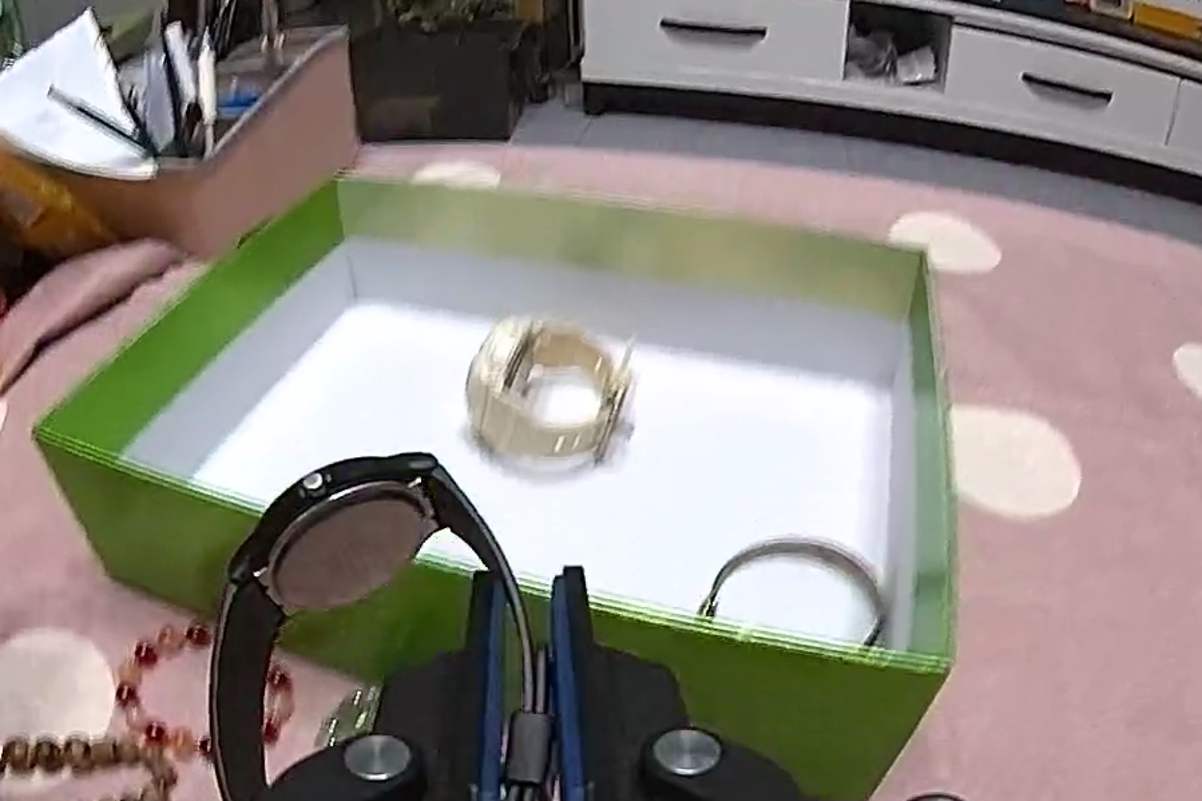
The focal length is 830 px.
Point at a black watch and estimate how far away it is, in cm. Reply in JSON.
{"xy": [338, 532], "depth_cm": 12.5}
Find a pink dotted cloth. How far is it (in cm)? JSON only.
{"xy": [1147, 515], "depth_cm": 27.4}
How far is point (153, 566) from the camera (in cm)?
25.6
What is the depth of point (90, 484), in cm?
23.8
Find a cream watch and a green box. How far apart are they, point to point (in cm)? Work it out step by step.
Cream watch: pixel (516, 352), depth ≈ 31.9 cm
Green box: pixel (836, 714), depth ≈ 17.5 cm
Offset across the image ≈ 11.9 cm
Depth offset = 31.9 - 17.5 = 14.4 cm
Straight-line distance = √(offset across the image² + depth offset²) = √(11.9² + 14.4²) = 18.7 cm
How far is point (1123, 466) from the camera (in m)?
0.298
